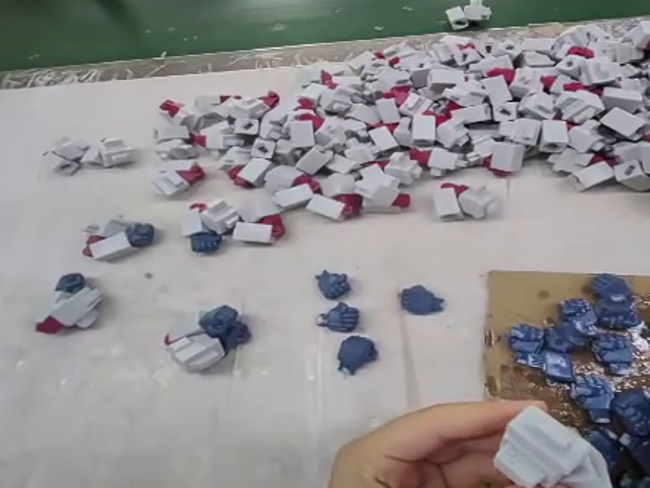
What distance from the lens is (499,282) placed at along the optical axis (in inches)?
10.77

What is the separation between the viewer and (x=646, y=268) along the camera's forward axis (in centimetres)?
26.1

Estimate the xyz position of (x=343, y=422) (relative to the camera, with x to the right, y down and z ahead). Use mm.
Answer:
(11, 113, 262)

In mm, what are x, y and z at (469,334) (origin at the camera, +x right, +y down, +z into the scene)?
(79, 63, 269)

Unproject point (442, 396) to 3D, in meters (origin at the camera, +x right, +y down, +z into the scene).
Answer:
(0.060, 0.099, 0.261)

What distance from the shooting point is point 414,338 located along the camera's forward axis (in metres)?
0.274

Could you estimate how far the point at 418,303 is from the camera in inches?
10.74

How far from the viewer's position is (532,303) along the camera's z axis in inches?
10.39

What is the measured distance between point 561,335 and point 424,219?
11.3cm

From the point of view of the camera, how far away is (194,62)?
1.395ft

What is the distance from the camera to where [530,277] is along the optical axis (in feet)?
0.886

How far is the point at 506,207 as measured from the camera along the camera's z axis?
295 millimetres

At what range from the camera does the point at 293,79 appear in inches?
14.70
